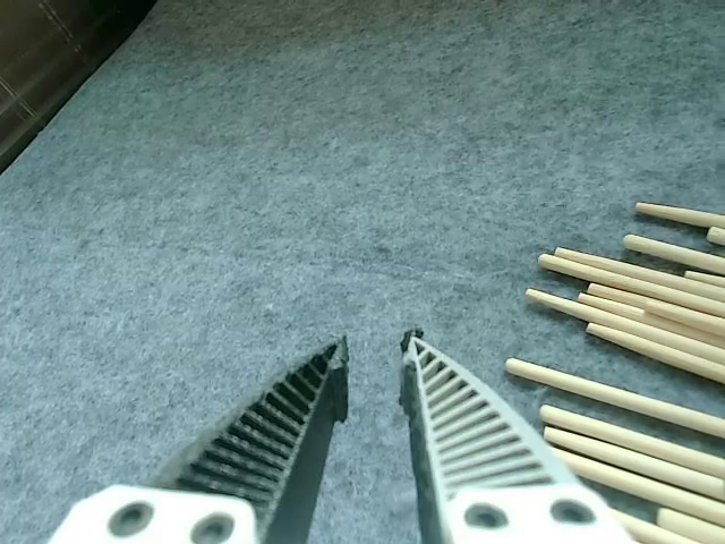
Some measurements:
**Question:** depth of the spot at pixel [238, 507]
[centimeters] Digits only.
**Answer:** 7.3

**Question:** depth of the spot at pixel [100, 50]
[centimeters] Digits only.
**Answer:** 52.0

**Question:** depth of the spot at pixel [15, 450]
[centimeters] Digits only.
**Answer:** 24.5

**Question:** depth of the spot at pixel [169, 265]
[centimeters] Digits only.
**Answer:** 28.6

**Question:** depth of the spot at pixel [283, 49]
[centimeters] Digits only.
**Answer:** 38.5

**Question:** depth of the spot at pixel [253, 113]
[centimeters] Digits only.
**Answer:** 34.7

